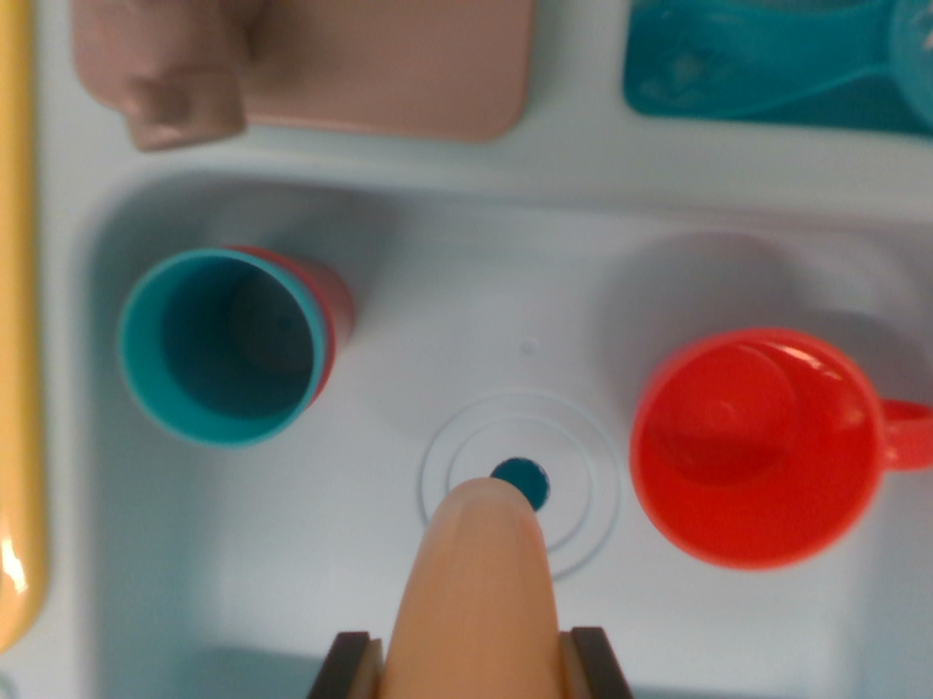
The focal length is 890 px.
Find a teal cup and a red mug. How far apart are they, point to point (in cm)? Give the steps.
Teal cup: at (226, 347), depth ≈ 23.2 cm
Red mug: at (760, 444), depth ≈ 24.7 cm
Gap across the image ≈ 14.6 cm
Depth gap = 24.7 - 23.2 = 1.5 cm
Total distance = √(gap across the image² + depth gap²) = √(14.6² + 1.5²) = 14.7 cm
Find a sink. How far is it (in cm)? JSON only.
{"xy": [480, 293], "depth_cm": 24.7}
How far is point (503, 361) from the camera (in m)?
0.25
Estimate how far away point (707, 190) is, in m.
0.18
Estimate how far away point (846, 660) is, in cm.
25.8
